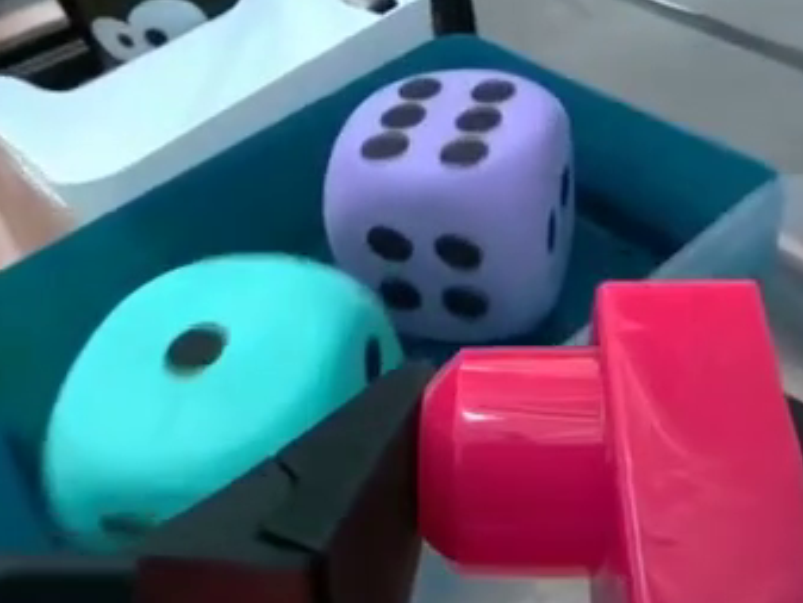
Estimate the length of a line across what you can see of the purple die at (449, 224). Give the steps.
True size ≈ 10.3 cm
Endpoints: (449, 70), (449, 342)
Size in the image = 342 − 70 = 272 px
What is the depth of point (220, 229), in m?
0.319
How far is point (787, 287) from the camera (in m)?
0.253
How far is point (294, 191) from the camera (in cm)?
33.4
